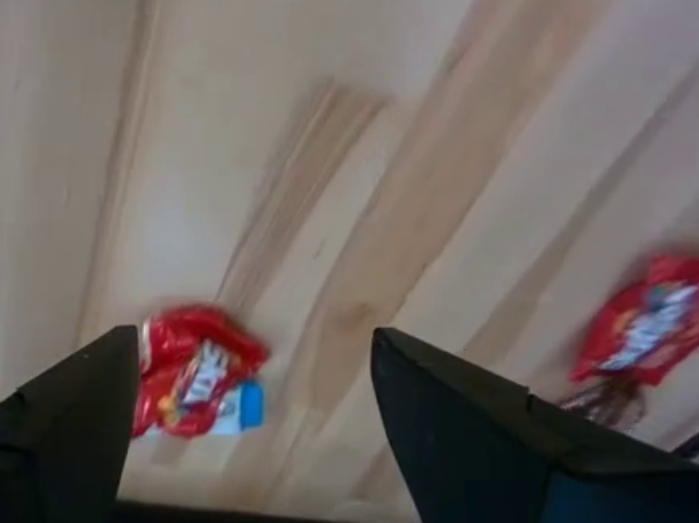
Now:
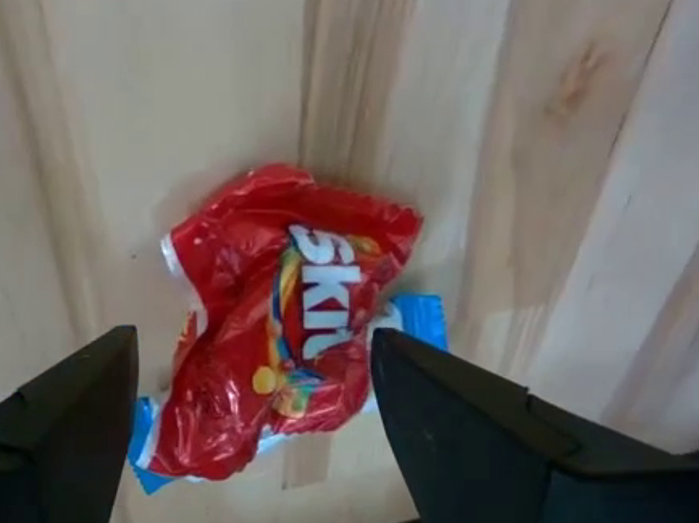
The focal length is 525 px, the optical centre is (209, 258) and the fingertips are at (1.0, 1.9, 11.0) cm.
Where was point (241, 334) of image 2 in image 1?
[162, 378]
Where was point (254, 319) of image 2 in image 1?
[171, 374]
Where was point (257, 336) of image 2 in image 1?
[169, 382]
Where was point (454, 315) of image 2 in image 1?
[274, 402]
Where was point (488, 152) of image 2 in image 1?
[308, 330]
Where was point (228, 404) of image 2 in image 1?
[141, 408]
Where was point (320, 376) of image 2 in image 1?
[190, 410]
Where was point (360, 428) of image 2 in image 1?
[205, 443]
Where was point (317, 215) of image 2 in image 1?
[219, 337]
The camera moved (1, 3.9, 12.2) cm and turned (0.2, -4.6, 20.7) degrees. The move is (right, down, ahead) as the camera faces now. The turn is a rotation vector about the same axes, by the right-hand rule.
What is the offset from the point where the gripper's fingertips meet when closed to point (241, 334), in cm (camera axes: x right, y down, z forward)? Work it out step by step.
In image 1: (162, 378)
Lens distortion: small
Without the rotation = (162, 378) rotated by (-0.2, 4.6, -20.7) degrees = (249, 381)
Shift in y = 381 - 334 = 47 px
Pixels from centre = 381 - 258 = 123 px
Depth = (focal length · move down - pixels from centre · move ahead) / shift = (525 · 3.9 - 123 · 12.2) / 47 = (2047.5 - 1500.6) / 47 = 546.9 / 47 = 11.6 cm
Right of the camera = (x - centre x) · depth / focal length = (241 - 209) · 11.6 / 525 = 0.7 cm
Down from the camera = (y - centre y) · depth / focal length = (334 - 258) · 11.6 / 525 = 1.7 cm
From the fingertips = (right, down, depth) - fingertips = (0.7, 1.7, 11.6) - (1.0, 1.9, 11.0) = (-0.3, -0.2, 0.6) cm
If I closed now, would that point be between the fingertips? maybe
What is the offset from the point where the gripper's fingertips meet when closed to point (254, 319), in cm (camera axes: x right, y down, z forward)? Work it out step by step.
In image 1: (171, 374)
Lens distortion: small
Without the rotation = (171, 374) rotated by (-0.2, 4.6, -20.7) degrees = (256, 374)
Shift in y = 374 - 319 = 55 px
Pixels from centre = 374 - 258 = 116 px
Depth = (focal length · move down - pixels from centre · move ahead) / shift = (525 · 3.9 - 116 · 12.2) / 55 = (2047.5 - 1415.2) / 55 = 632.3 / 55 = 11.5 cm
Right of the camera = (x - centre x) · depth / focal length = (254 - 209) · 11.5 / 525 = 1.0 cm
Down from the camera = (y - centre y) · depth / focal length = (319 - 258) · 11.5 / 525 = 1.3 cm
From the fingertips = (right, down, depth) - fingertips = (1.0, 1.3, 11.5) - (1.0, 1.9, 11.0) = (0.0, -0.6, 0.5) cm
If I closed now, would that point be between the fingertips? maybe
